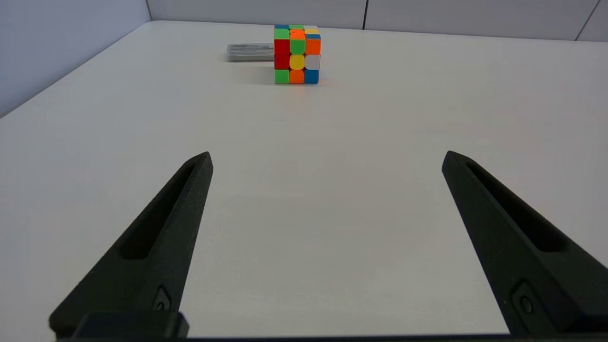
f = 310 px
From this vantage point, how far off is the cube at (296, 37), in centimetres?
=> 35.9 centimetres.
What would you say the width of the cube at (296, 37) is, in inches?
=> 2.2 inches.
